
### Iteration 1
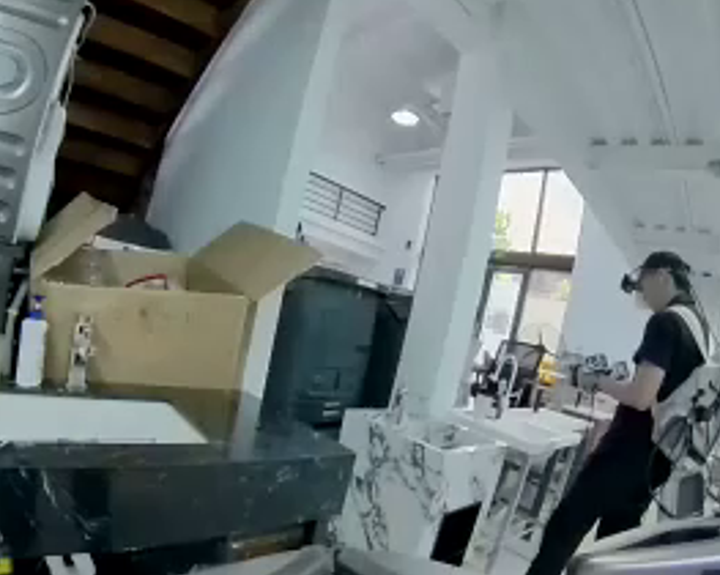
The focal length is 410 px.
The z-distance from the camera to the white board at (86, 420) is 0.666 m.
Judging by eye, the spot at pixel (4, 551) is 0.369 m from the camera.

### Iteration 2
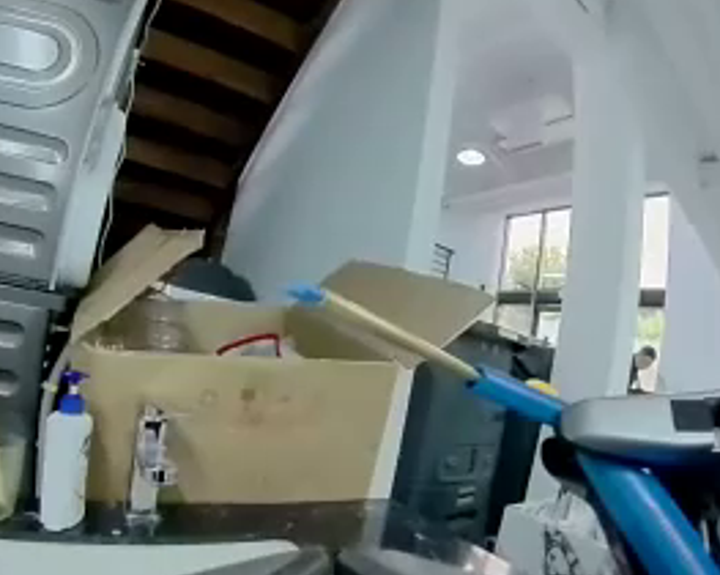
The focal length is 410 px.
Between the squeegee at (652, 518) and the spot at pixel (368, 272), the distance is 1.003 m.
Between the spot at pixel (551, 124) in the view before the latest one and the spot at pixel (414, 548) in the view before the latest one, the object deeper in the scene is the spot at pixel (551, 124) in the view before the latest one.

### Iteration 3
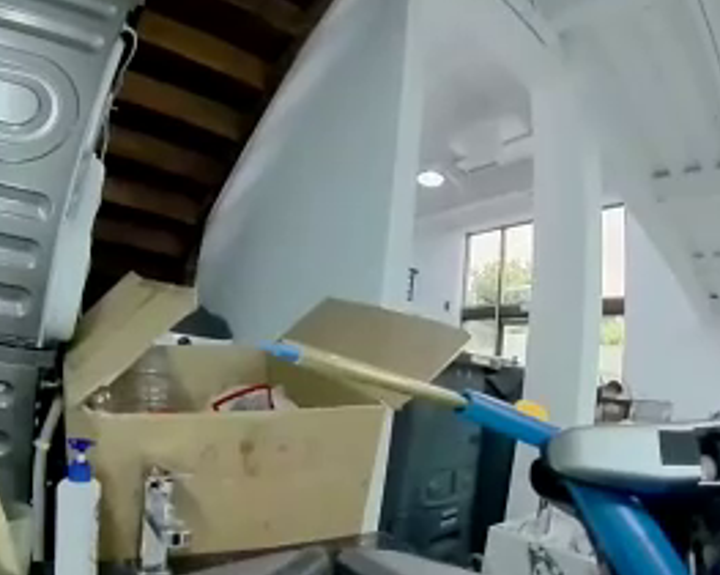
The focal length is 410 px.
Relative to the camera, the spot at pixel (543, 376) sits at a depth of 1.552 m.
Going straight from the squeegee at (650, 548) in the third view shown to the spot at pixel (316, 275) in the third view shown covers 1.298 m.
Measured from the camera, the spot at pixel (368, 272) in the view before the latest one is 1.143 m away.
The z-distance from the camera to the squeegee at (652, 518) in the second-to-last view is 0.159 m.
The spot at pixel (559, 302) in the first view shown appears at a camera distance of 5.984 m.
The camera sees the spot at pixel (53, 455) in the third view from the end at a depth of 0.457 m.
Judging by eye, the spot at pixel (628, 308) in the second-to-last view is 1.431 m from the camera.
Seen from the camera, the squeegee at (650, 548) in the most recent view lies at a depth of 0.154 m.
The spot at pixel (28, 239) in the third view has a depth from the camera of 0.639 m.
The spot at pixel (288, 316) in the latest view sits 1.489 m from the camera.
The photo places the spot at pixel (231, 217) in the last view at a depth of 2.224 m.
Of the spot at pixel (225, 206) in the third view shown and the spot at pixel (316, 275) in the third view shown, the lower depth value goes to the spot at pixel (316, 275) in the third view shown.
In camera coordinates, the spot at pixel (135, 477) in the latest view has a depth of 0.497 m.
